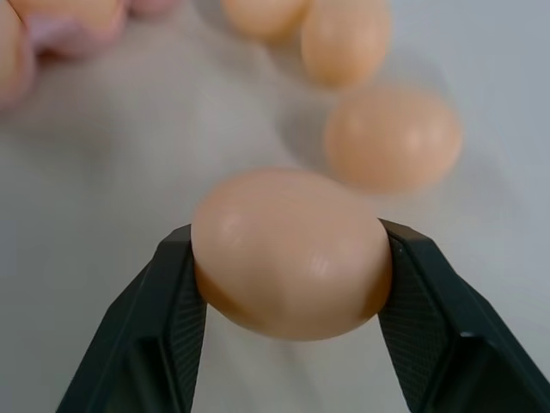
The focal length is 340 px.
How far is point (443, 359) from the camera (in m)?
0.06
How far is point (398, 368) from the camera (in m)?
0.08
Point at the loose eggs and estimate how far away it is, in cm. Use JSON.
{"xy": [290, 251], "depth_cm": 7.1}
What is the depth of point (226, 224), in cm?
7.5
